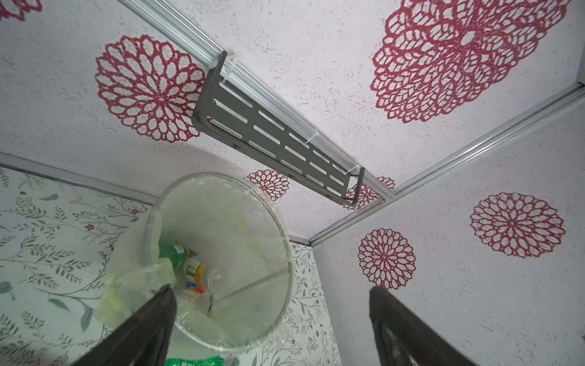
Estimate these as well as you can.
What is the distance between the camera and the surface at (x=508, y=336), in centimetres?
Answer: 51.1cm.
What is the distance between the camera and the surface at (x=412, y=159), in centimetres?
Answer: 64.8cm.
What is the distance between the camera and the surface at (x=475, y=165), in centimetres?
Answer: 64.9cm.
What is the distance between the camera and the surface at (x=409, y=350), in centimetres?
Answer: 7.2cm.
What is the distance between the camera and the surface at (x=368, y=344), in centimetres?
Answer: 72.7cm.
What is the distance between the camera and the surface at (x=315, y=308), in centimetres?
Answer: 74.9cm.
